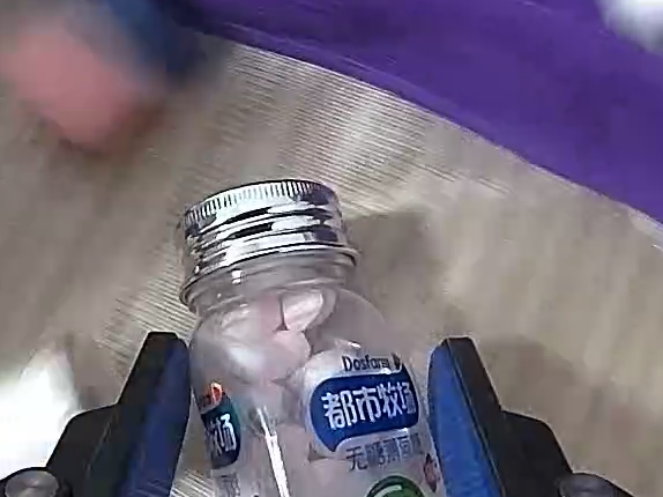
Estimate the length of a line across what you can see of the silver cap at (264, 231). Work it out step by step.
Physical size: about 2.8 cm
Edge pixels: (183, 252), (341, 212)
Size in pixels = sqrt((341 - 183)^2 + (252 - 212)^2) = 163 px
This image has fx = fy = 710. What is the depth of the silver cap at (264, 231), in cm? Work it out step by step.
Distance = focal length * physical size / size in pixels = 710 * 2.8 / 163 = 12.2 cm
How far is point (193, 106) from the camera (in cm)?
15.5
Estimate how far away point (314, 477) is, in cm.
10.0
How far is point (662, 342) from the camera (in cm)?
12.6
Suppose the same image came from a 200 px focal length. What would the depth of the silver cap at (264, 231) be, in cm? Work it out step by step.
Distance = focal length * physical size / size in pixels = 200 * 2.8 / 163 = 3.4 cm
